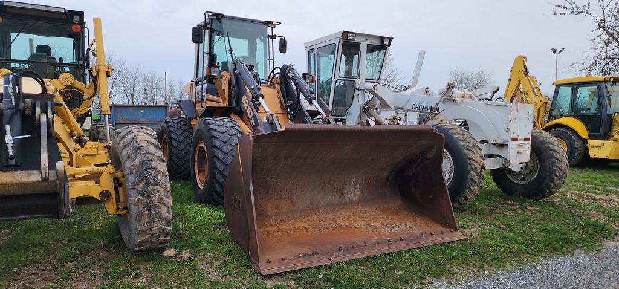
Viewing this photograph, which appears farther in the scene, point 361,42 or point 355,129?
point 361,42

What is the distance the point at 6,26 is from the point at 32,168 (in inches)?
178

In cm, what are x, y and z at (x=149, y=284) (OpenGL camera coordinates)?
(-114, -100, -288)

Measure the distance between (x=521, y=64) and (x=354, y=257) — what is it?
848 cm

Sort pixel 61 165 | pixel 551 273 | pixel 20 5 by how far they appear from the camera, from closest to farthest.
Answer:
pixel 61 165 < pixel 551 273 < pixel 20 5

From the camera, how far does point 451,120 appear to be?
5648 millimetres

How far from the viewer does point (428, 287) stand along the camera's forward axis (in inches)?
118

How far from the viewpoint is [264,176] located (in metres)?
3.88

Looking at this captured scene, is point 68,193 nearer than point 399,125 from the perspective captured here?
Yes

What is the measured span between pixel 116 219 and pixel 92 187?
1408 millimetres

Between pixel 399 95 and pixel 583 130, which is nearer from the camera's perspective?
pixel 399 95

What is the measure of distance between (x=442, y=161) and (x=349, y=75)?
375cm

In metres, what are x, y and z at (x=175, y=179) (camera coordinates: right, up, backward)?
(-2.22, -0.59, -6.66)

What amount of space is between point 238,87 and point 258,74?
0.58 meters

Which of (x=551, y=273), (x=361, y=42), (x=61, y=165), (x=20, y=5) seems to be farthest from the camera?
(x=361, y=42)

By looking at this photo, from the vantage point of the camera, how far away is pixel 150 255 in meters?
3.31

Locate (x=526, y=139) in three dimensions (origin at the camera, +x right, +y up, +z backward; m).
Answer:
(2.94, 0.07, -5.44)

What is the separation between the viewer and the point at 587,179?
8586mm

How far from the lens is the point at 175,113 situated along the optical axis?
8.27m

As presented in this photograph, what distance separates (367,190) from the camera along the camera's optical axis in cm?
441

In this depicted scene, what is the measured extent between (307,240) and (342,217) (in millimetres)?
628

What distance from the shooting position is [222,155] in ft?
15.3

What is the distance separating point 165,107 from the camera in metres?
15.6
